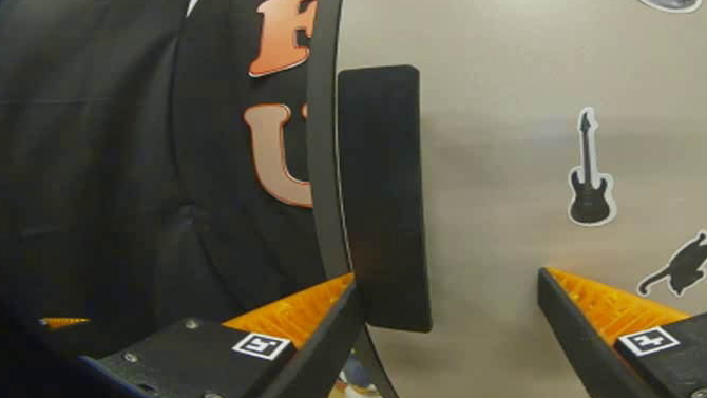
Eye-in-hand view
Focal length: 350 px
Give me the depth of pixel [624, 361]. Roughly is fine.
Answer: Approx. 6 cm.
From where the camera sits, does pixel [483, 12] lie nearer than pixel [293, 147]? (yes/no)
Answer: Yes.
Need depth of pixel [254, 212] from the camera. Roughly is fine.
Answer: Approx. 81 cm.
From where this photo was taken, how far away is pixel [634, 364]? Roughly is fine.
Answer: Approx. 5 cm.
I need to know if pixel [255, 261] is closer than 33 cm to the camera. (yes/no)
Answer: No.
Can you tell how far pixel [660, 58] is from the camera? Roughly is fine.
Answer: Approx. 9 cm.
